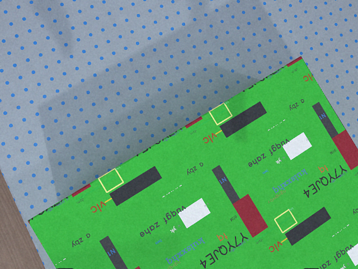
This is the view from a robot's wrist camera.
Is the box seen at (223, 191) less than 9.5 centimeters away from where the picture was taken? no
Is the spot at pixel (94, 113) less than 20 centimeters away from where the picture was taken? no
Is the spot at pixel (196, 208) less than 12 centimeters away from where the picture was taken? no
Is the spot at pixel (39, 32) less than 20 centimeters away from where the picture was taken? no
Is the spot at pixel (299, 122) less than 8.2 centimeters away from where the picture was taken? no
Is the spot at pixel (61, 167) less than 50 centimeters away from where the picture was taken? yes
